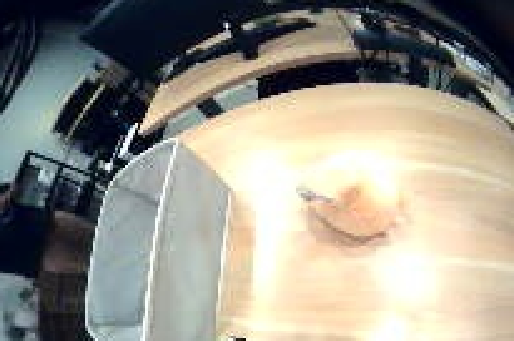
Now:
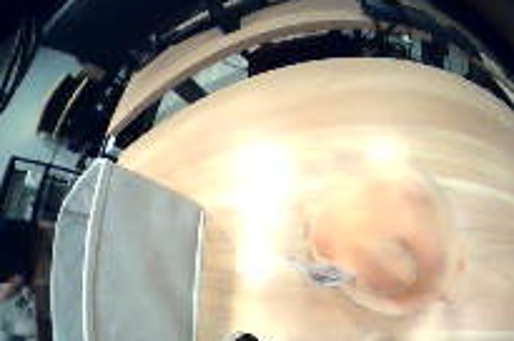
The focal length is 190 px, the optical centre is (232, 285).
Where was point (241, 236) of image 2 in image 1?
[260, 208]
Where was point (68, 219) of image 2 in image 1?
[117, 192]
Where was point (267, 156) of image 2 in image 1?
[277, 157]
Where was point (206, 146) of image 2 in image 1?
[232, 150]
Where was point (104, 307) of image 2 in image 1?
[169, 233]
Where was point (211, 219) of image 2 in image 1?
[236, 198]
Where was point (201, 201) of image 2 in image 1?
[228, 187]
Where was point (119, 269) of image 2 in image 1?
[180, 212]
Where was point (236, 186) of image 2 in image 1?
[256, 176]
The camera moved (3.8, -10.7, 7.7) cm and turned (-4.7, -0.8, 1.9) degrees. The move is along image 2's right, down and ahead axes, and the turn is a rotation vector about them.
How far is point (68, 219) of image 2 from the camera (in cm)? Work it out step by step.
Match in image 1: (117, 192)
Lens distortion: too large to triangulate
Estimated depth ≈ 26.7 cm
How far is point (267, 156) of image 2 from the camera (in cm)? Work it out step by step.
Match in image 1: (277, 157)
Lens distortion: too large to triangulate
Estimated depth ≈ 22.3 cm
